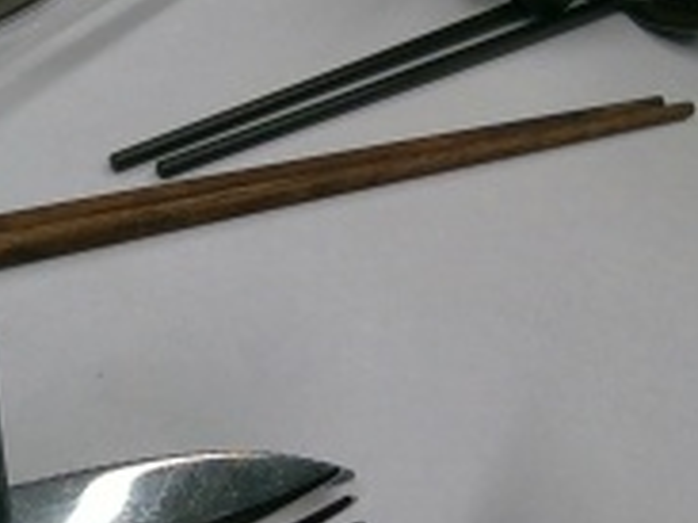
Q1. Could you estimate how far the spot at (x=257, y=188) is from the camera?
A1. 20.5 centimeters.

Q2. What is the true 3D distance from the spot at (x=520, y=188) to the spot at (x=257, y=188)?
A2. 7.3 centimeters.

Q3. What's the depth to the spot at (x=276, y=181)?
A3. 20.7 centimeters.

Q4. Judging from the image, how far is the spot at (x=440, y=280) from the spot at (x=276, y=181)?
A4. 4.7 centimeters.

